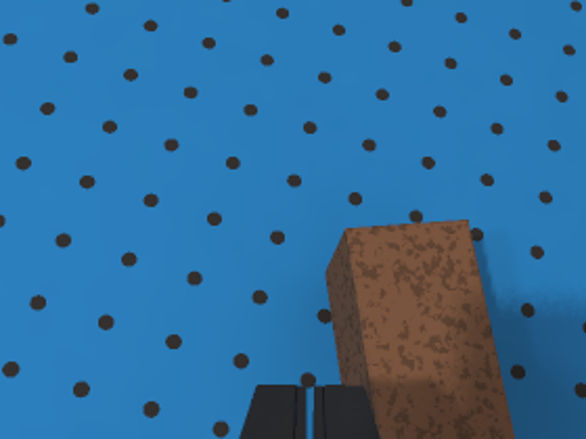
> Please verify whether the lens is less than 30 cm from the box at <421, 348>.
Yes.
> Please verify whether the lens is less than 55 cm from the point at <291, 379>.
Yes.
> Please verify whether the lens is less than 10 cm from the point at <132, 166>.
No.
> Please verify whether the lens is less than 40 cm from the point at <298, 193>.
Yes.
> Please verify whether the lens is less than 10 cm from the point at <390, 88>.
No.
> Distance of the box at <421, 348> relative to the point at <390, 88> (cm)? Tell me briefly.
Around 10 cm, point to point.
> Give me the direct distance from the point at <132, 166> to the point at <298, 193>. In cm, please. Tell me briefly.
Best guess: 5 cm.
